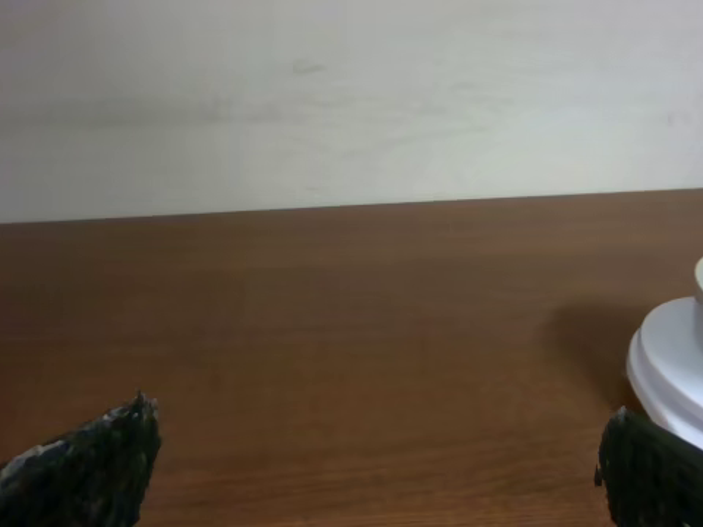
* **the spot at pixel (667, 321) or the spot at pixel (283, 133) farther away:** the spot at pixel (283, 133)
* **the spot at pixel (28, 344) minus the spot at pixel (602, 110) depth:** -15 centimetres
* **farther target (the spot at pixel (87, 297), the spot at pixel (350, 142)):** the spot at pixel (350, 142)
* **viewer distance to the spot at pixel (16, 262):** 55 centimetres
